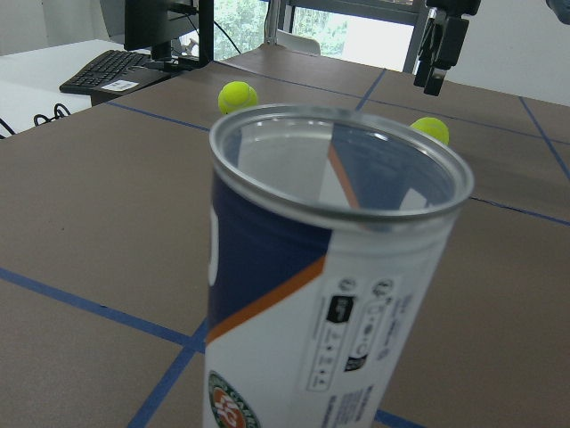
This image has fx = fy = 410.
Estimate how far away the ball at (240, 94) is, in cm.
70.1
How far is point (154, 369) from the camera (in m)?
0.294
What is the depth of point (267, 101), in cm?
85.8
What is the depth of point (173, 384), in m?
0.286
